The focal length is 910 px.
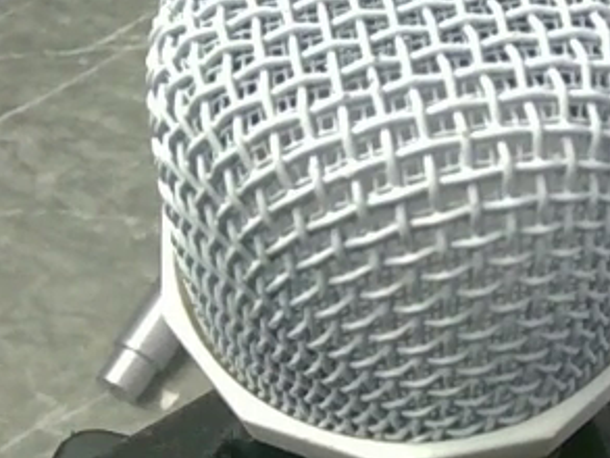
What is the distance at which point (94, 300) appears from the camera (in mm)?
568

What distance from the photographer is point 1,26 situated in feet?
2.386

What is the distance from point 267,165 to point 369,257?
0.034 ft

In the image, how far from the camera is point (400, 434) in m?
0.082

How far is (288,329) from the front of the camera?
78 mm

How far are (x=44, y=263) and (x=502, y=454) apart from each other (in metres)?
0.535

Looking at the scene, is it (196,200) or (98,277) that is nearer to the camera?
(196,200)

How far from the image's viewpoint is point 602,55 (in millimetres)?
69

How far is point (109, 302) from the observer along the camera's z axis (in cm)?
56.6

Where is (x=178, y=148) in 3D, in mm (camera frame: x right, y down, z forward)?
(-10, -7, 77)

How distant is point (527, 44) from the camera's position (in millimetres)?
70

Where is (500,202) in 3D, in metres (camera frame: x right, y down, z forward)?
(0.015, -0.002, 0.068)

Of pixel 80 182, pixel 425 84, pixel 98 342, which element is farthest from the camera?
pixel 80 182

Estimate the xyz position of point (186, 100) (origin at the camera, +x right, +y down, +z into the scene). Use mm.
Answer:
(-9, -10, 76)

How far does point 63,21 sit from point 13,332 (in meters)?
0.267

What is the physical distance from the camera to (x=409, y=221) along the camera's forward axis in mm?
69

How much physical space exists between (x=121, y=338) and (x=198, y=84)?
46.5 cm

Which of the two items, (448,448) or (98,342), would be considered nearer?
(448,448)

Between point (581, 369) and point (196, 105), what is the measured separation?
0.135 feet

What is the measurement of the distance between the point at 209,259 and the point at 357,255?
1.4 cm

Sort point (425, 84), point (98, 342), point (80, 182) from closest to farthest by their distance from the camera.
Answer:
1. point (425, 84)
2. point (98, 342)
3. point (80, 182)

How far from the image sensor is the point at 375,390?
0.079m

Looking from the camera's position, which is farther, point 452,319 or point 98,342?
point 98,342
